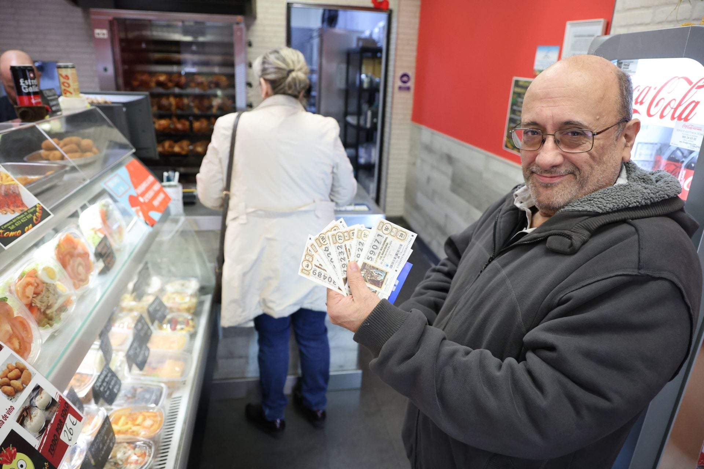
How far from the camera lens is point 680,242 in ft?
3.40

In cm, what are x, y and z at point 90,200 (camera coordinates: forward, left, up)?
(203, 116, 15)

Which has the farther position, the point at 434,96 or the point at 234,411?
the point at 434,96

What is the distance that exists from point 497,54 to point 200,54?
3.06 metres

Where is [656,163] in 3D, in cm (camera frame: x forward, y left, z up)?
(164, -109, 25)

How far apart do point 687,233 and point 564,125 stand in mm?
397

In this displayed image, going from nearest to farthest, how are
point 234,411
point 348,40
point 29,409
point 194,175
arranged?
point 29,409 → point 234,411 → point 194,175 → point 348,40

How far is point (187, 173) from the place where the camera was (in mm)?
5273

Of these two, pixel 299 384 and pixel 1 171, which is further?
pixel 299 384

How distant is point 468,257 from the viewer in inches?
60.7

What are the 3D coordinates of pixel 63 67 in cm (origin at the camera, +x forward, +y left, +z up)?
(230, 144, 84)

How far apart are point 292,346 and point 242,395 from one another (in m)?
0.48

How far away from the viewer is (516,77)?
375cm

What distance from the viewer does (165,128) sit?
16.2 ft

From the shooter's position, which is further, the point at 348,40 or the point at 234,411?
the point at 348,40

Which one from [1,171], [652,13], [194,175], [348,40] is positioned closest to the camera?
[1,171]

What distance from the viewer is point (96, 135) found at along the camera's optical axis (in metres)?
2.31

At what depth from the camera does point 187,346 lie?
2.48 m

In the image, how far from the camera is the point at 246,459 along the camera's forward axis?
267 cm

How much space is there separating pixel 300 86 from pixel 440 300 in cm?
140

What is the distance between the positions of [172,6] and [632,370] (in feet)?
16.6

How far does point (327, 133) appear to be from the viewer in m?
2.45

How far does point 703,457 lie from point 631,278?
1065mm
